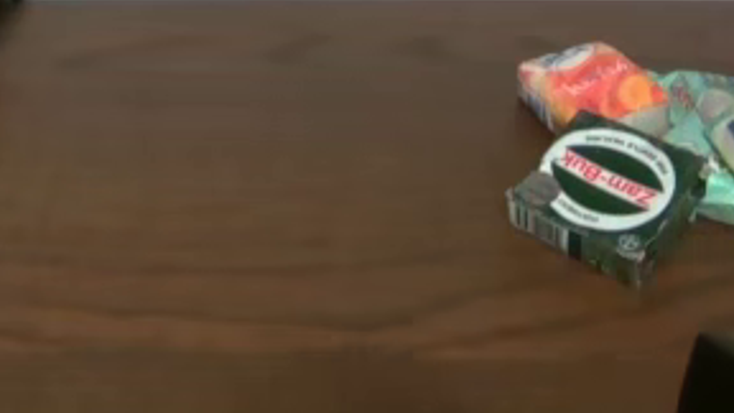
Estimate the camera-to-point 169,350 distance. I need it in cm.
Around 32.3 cm.
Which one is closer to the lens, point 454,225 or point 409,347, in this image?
Point 409,347 is closest.
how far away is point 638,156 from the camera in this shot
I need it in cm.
39.2 cm or so.
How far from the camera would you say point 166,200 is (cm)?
Approximately 39.9 cm.
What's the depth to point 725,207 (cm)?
Roughly 41.2 cm.
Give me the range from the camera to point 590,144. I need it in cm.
About 39.5 cm from the camera.
